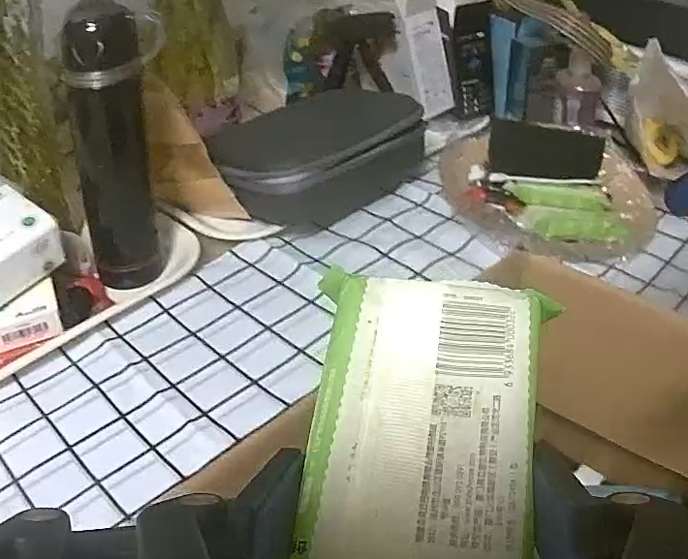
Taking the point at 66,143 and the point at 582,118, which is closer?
the point at 66,143

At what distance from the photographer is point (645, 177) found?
2.453 ft

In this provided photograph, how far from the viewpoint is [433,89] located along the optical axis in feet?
2.756

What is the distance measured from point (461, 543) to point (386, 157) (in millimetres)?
591

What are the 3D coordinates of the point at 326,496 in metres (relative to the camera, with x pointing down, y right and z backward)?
(0.042, -0.004, -0.135)

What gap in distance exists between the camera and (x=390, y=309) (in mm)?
163

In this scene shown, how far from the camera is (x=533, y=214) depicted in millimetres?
661

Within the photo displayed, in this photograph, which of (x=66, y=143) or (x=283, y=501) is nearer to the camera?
(x=283, y=501)

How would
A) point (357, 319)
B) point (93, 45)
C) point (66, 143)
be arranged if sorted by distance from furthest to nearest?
point (66, 143) → point (93, 45) → point (357, 319)

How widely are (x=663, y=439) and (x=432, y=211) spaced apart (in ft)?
1.366

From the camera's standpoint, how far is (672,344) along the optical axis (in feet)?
1.033

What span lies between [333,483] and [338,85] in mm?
767

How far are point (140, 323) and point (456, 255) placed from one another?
28.7 centimetres

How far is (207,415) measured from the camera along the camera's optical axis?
1.636 feet

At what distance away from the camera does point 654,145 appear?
30.73 inches

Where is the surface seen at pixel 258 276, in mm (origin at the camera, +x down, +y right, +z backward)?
(-3, -76, -633)

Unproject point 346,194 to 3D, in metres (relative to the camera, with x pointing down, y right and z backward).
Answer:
(-0.081, 0.002, -0.679)

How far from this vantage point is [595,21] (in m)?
0.833

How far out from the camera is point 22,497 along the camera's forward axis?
1.420ft

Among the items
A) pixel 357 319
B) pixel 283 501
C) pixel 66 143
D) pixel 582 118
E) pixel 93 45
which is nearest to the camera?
pixel 283 501

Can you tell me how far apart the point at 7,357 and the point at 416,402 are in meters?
0.486

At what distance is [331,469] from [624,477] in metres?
0.283

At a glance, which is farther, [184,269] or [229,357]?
[184,269]
